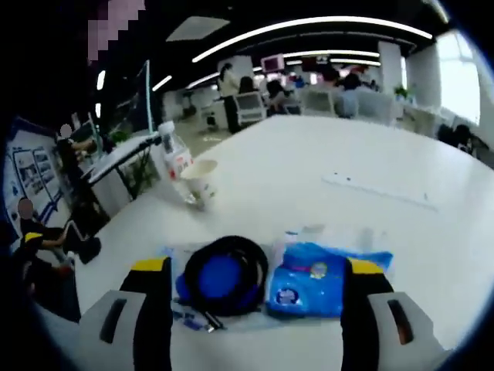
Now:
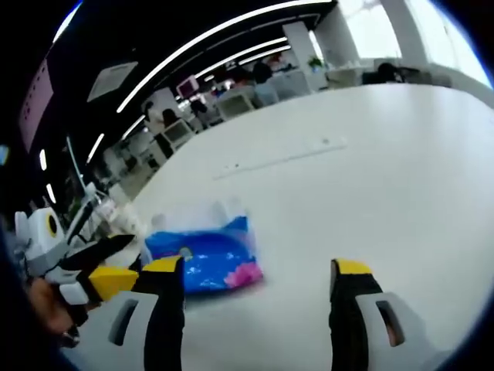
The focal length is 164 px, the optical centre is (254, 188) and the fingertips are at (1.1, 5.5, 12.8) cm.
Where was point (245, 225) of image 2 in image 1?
[387, 261]
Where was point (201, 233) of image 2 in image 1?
[346, 255]
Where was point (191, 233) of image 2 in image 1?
[337, 252]
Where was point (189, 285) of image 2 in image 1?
[323, 306]
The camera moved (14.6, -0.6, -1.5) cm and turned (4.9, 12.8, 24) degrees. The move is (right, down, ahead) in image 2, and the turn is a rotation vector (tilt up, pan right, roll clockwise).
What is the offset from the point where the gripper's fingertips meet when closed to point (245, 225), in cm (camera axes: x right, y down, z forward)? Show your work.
In image 1: (387, 261)
Lens distortion: too large to triangulate
Depth by eye: about 16.5 cm
Right of the camera = (x - centre x) * depth / focal length = (245 - 254) * 16.5 / 164 = -0.9 cm
Down from the camera = (y - centre y) * depth / focal length = (225 - 188) * 16.5 / 164 = 3.7 cm
Offset = (right, down, depth) - fingertips = (-0.9, 3.7, 16.5) - (1.1, 5.5, 12.8) = (-2.0, -1.8, 3.7) cm
Between the fingers? no
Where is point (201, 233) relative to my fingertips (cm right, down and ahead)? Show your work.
In image 1: (346, 255)
Lens distortion: too large to triangulate
Depth by eye: about 17.3 cm
Right of the camera: about -6.1 cm
Down from the camera: about 5.0 cm
Offset = (right, down, depth) - fingertips = (-6.1, 5.0, 17.3) - (1.1, 5.5, 12.8) = (-7.2, -0.5, 4.5) cm
Between the fingers? no
